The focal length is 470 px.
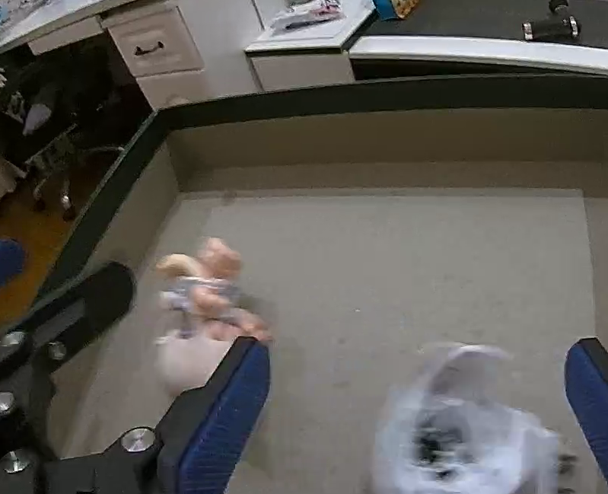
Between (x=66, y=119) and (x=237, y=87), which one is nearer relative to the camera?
(x=237, y=87)

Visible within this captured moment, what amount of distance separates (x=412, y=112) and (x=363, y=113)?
0.026m

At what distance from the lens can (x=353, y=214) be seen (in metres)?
0.247

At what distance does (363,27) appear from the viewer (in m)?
1.046

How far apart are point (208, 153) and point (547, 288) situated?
216 mm

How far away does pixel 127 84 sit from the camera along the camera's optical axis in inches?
80.94

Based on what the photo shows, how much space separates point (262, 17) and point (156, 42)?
30.5 centimetres

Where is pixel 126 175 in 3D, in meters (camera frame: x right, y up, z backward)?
(-0.110, 0.041, -0.271)

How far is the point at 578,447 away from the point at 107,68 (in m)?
1.989

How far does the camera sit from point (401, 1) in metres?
1.051

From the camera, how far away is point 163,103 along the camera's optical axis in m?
1.232

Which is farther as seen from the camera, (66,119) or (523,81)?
(66,119)

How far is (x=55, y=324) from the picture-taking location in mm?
113

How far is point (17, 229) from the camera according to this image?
6.205 ft

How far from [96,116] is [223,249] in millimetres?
1796

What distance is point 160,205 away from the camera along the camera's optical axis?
0.971 ft

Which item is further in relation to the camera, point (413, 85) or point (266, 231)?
point (266, 231)

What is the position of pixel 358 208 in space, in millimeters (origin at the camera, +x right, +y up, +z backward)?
(28, 20, -248)

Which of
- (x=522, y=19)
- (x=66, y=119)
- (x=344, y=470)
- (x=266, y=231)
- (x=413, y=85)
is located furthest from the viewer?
(x=66, y=119)

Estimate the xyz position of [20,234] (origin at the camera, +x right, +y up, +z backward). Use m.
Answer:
(-1.300, 0.039, -1.848)

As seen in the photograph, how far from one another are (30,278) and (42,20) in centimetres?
92.1

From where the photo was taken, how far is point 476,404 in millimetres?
116

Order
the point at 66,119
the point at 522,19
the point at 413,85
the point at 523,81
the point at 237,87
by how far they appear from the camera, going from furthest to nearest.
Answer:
the point at 66,119 → the point at 237,87 → the point at 522,19 → the point at 413,85 → the point at 523,81
